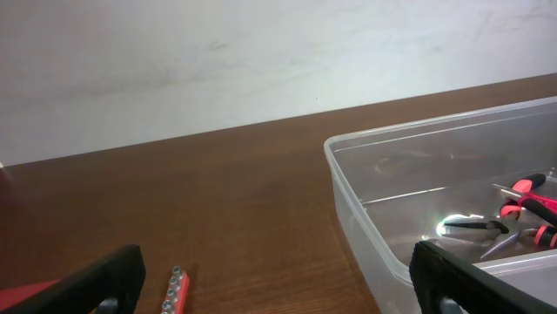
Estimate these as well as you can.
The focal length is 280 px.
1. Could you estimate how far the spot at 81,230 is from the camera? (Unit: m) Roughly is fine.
0.39 metres
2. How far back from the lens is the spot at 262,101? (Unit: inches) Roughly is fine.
24 inches
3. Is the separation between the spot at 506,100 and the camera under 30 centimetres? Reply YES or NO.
NO
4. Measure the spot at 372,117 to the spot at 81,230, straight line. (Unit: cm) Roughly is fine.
54 centimetres
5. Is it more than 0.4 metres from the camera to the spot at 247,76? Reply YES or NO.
YES
